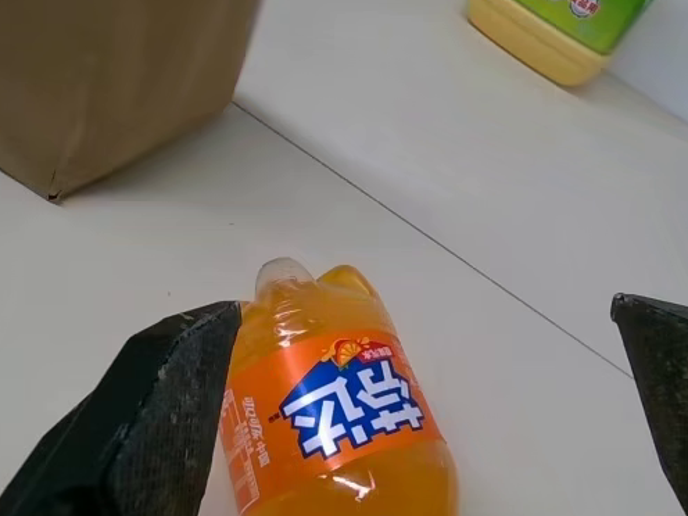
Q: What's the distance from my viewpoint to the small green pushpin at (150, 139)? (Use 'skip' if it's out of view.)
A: skip
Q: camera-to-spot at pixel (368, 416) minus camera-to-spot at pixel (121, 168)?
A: About -9.9 centimeters
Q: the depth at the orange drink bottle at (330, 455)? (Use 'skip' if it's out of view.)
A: About 13.7 centimeters
